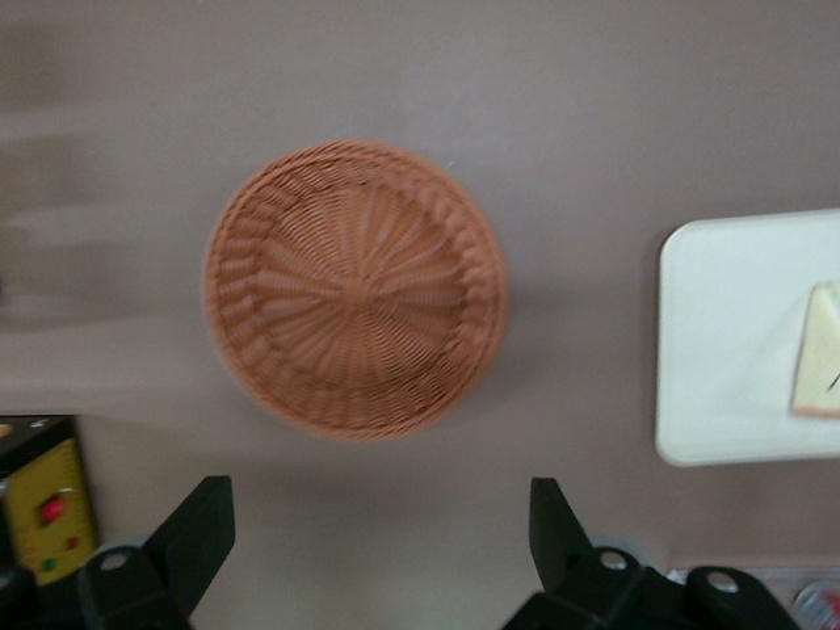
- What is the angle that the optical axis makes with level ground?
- 77°.
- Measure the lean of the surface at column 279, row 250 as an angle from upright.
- 83°.
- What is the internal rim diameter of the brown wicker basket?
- 0.274m.
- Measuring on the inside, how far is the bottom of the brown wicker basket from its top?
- 0.046m.
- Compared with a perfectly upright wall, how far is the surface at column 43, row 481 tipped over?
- 2°.
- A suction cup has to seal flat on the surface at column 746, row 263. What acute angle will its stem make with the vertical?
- 0°.
